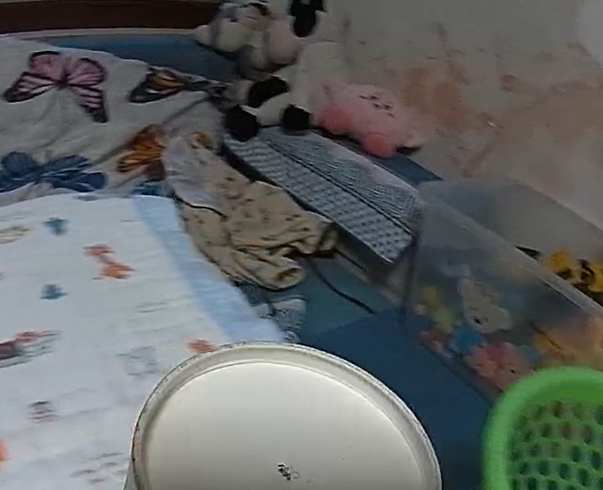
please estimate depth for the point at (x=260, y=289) 96.5 centimeters
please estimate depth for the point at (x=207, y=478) 7.8 centimeters
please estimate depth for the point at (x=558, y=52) 94.2 centimeters
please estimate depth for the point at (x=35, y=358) 29.8 centimeters
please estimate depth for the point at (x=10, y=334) 31.1 centimeters
